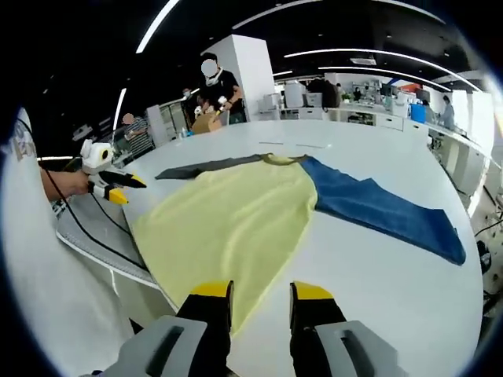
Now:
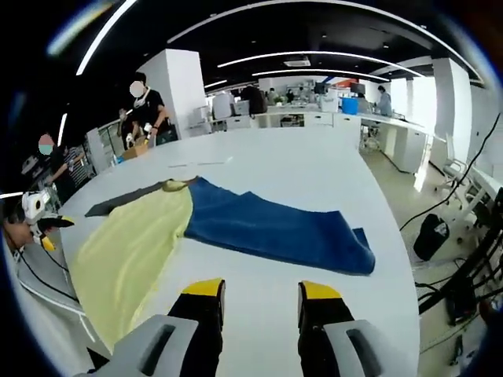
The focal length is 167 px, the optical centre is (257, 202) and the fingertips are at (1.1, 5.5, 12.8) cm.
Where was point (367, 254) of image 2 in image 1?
[462, 248]
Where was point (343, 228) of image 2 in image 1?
[447, 224]
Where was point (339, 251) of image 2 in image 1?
[445, 242]
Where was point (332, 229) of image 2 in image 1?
[439, 224]
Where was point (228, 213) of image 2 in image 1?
[355, 194]
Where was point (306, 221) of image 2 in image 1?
[420, 213]
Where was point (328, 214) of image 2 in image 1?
[435, 211]
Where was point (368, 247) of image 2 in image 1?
[460, 243]
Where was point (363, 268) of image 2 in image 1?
[460, 258]
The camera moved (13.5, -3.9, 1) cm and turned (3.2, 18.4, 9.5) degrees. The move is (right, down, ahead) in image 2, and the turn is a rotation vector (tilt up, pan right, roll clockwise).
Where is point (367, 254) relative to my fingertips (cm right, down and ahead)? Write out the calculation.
Match in image 1: (462, 248)
Lens distortion: too large to triangulate
Depth by eye ~ 16.9 cm
Right of the camera ~ 13.7 cm
Down from the camera ~ 6.6 cm
From the fingertips = (right, down, depth) - fingertips = (13.7, 6.6, 16.9) - (1.1, 5.5, 12.8) = (12.6, 1.1, 4.1) cm
Between the fingers? no
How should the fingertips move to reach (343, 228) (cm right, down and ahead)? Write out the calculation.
Match in image 1: (447, 224)
Lens distortion: too large to triangulate
Depth by eye ~ 20.8 cm
Right of the camera ~ 11.8 cm
Down from the camera ~ 3.6 cm
From the fingertips = (right, down, depth) - fingertips = (11.8, 3.6, 20.8) - (1.1, 5.5, 12.8) = (10.7, -1.9, 8.0) cm
Between the fingers? no
